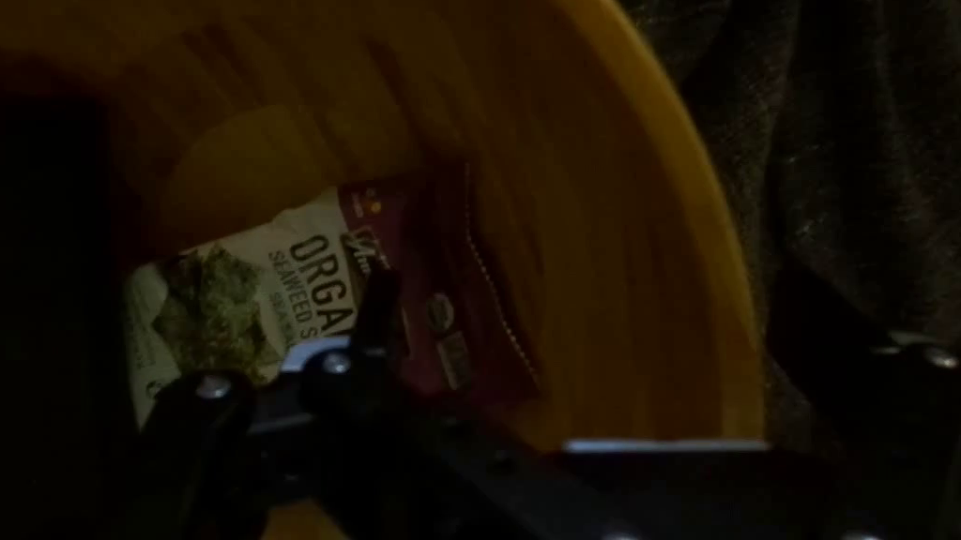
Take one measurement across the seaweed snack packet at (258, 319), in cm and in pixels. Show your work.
Physical size: about 12.6 cm
Edge pixels: (127, 339), (492, 284)
Size in pixels = sqrt((492 - 127)^2 + (339 - 284)^2) = 369 px
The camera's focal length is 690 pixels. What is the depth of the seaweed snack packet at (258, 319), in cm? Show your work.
Depth = focal length * physical size / size in pixels = 690 * 12.6 / 369 = 23.6 cm
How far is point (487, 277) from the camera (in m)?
0.233
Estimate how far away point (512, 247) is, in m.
0.231
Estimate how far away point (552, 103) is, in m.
0.173
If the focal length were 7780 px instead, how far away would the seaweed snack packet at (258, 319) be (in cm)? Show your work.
Depth = focal length * physical size / size in pixels = 7780 * 12.6 / 369 = 265.7 cm
